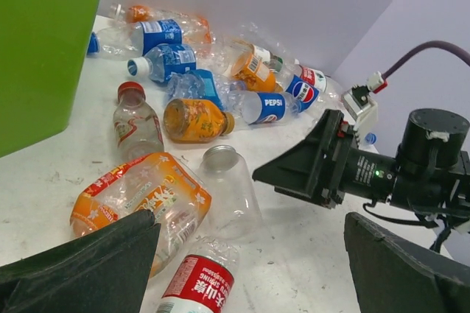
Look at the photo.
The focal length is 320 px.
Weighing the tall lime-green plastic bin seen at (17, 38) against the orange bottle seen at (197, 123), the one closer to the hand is the tall lime-green plastic bin.
